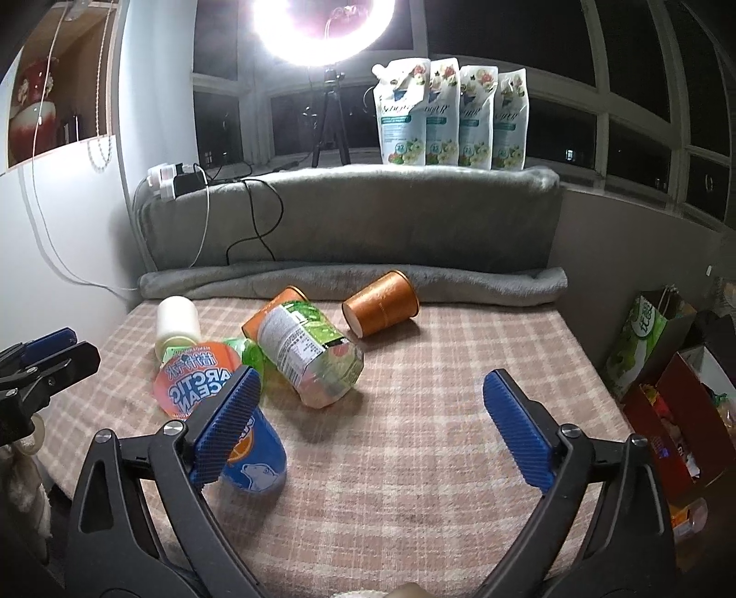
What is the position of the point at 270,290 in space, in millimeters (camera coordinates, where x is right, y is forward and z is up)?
(-171, 466, 0)

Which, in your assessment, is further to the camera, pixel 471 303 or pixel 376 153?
pixel 376 153

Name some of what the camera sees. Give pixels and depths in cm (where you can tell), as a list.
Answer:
- Arctic Ocean cup (198,382): 15.9 cm
- ring light (322,27)

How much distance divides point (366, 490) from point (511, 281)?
0.353 m

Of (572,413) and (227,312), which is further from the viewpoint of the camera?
(227,312)

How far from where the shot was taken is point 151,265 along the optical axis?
0.530 meters

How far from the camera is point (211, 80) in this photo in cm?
66.2

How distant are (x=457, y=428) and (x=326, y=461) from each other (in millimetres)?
128

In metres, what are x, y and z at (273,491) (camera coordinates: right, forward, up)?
(-0.083, 0.190, -0.174)

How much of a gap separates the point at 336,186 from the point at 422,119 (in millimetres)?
213

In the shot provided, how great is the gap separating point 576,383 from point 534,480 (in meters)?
0.288

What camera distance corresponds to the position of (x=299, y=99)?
3.292 ft

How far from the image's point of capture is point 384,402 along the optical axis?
0.283 meters

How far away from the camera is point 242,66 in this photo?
83.9cm

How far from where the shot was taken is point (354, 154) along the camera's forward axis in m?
1.116

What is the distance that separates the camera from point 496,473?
193 mm

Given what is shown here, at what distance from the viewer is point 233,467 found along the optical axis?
0.517ft
